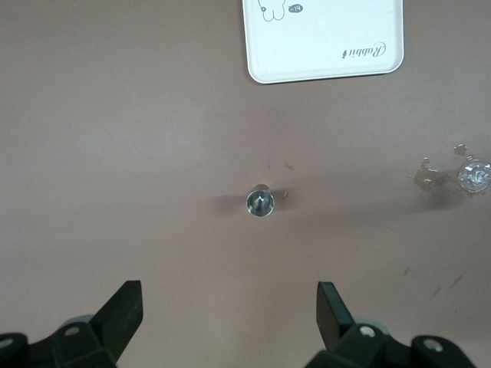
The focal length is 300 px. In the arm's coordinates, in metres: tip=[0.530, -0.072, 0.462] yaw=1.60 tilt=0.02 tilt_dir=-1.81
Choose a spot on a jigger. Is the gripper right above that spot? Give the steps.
Jigger: pixel (259, 202)
Going straight down, the gripper lands at: (246, 205)
Offset right in the picture ≈ 0.023 m
Offset up in the picture ≈ 0.006 m
Picture right, in the arm's axes = (cos(yaw), sin(yaw)) = (cos(1.60), sin(1.60)) = (-0.029, 1.000)
Picture up, in the arm's axes = (-sin(yaw), cos(yaw)) = (-1.000, -0.029)
Move = offset right × picture right + offset up × picture up = 0.023 × (-0.029, 1.000) + 0.006 × (-1.000, -0.029) = (-0.007, 0.023) m
Target = tip + move = (0.530, -0.072) + (-0.007, 0.023) = (0.523, -0.049) m
Distance to move = √((-0.007)² + 0.023²) = 0.024 m
Lined up (within 0.02 m)? 0.024 ≥ 0.02, so no
